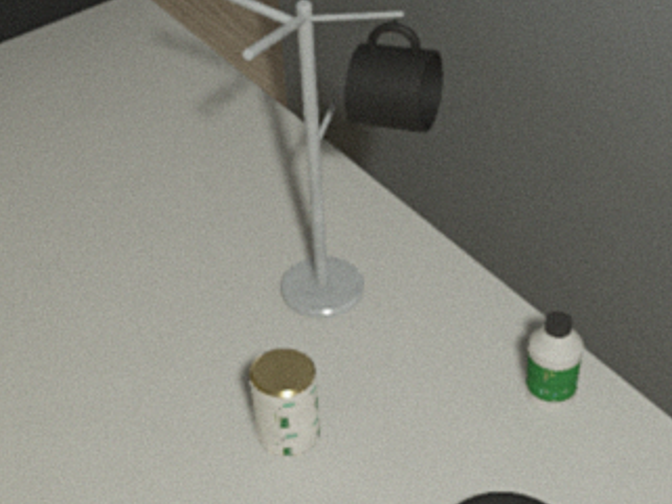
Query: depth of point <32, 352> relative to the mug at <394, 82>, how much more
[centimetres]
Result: 24 centimeters.
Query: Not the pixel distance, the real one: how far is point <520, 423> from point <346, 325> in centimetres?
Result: 26 centimeters.
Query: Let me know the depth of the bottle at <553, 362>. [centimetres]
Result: 137 centimeters.
